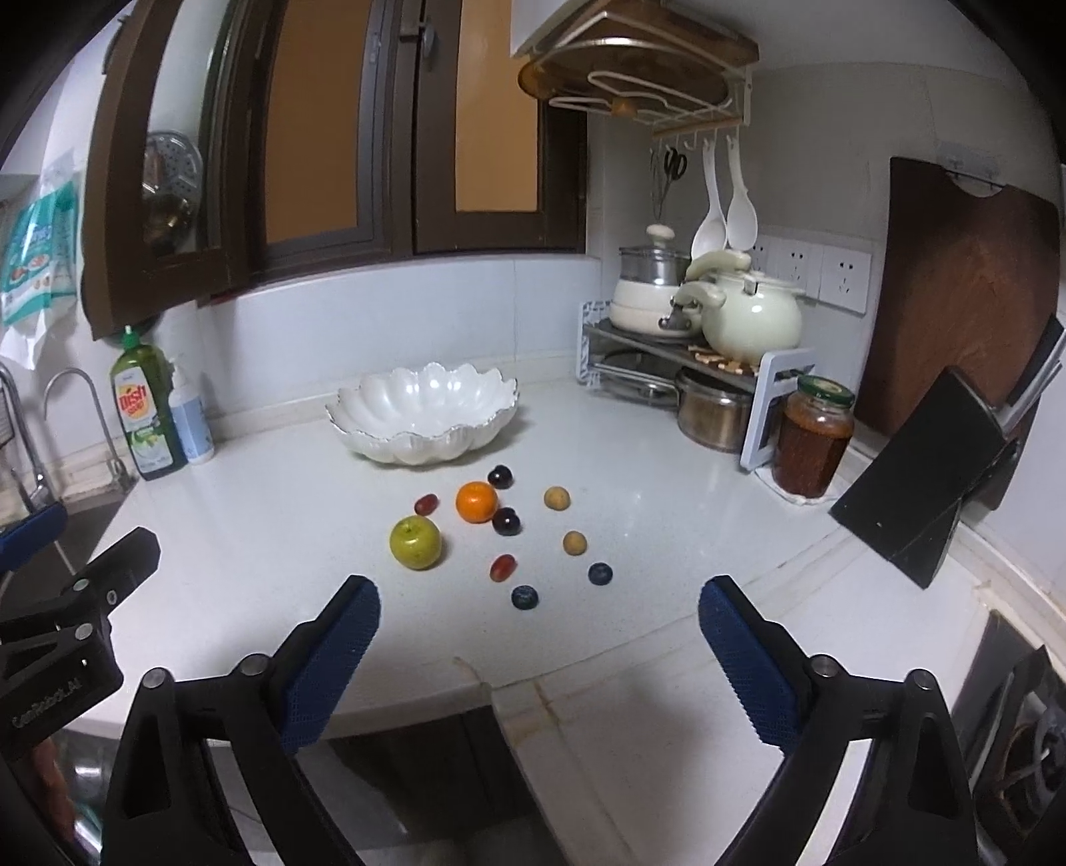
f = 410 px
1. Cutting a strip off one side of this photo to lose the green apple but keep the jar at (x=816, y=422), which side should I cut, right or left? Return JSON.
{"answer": "left"}
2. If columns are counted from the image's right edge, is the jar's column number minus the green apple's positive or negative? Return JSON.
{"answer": "negative"}
